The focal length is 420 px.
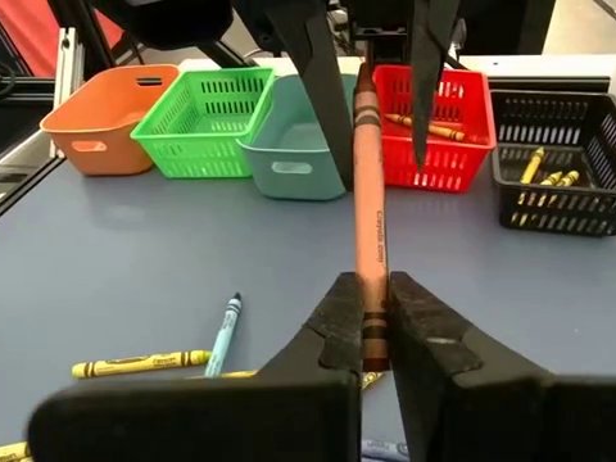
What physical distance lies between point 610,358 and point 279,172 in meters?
0.267

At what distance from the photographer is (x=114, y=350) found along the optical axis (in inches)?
11.17

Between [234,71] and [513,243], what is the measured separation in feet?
1.142

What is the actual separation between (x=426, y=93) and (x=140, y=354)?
0.246m

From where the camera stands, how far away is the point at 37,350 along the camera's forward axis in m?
0.291

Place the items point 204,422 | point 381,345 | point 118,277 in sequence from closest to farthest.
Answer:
point 204,422, point 381,345, point 118,277

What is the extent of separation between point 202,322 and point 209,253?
6.8 centimetres

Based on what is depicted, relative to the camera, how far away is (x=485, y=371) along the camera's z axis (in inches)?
2.31

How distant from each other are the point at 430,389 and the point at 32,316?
33.3cm

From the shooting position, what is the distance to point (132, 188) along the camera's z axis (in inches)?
16.81

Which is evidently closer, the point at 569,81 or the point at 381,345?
the point at 381,345

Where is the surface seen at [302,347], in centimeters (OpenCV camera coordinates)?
(-0.1, 1.9, 6.8)

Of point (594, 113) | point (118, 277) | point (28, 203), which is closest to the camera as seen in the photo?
point (118, 277)

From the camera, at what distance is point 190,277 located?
1.070 feet

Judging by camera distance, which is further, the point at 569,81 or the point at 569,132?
the point at 569,81

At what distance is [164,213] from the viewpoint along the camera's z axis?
1.280ft

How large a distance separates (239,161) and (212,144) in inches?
1.15

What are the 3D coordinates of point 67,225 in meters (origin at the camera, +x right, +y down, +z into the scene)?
(-0.219, -0.005, 0.393)

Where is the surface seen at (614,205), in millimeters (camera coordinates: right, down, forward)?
(213, -17, 276)

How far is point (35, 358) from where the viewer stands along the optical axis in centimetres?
28.7

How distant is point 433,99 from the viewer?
0.121 metres

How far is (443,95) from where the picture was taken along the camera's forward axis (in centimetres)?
43.5

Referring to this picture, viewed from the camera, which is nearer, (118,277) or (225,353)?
(225,353)
